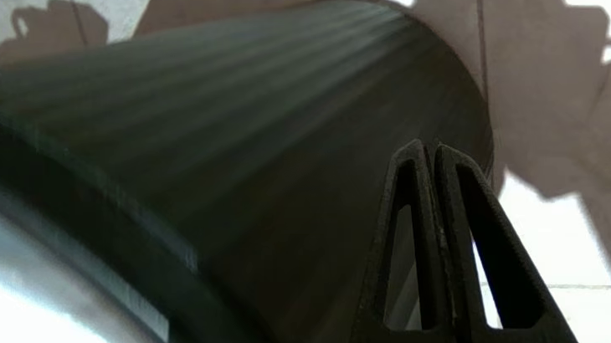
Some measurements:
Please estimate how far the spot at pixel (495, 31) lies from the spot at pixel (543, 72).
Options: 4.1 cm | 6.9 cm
4.1 cm

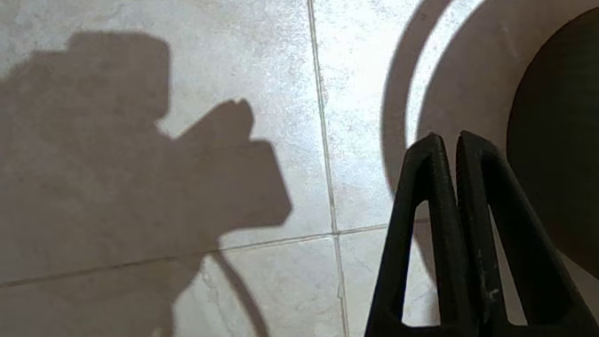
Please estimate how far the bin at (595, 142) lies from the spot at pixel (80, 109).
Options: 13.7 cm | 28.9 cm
28.9 cm

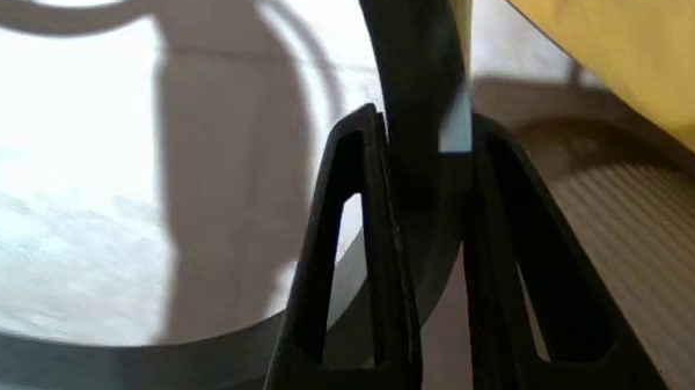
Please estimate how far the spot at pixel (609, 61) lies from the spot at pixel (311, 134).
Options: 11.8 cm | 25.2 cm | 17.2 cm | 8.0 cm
25.2 cm

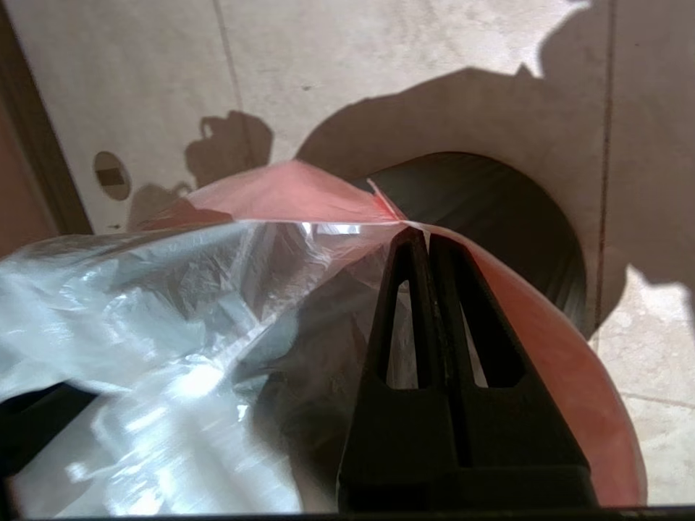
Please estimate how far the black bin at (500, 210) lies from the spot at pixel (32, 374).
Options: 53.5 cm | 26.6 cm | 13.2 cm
26.6 cm

